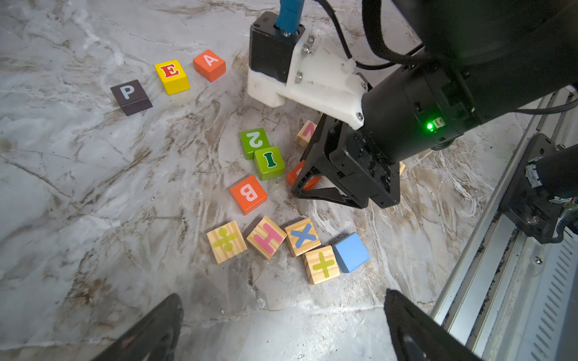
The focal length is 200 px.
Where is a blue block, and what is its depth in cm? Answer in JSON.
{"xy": [352, 254], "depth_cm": 21.3}
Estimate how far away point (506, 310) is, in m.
0.240
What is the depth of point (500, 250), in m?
0.270
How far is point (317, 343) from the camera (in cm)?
19.2
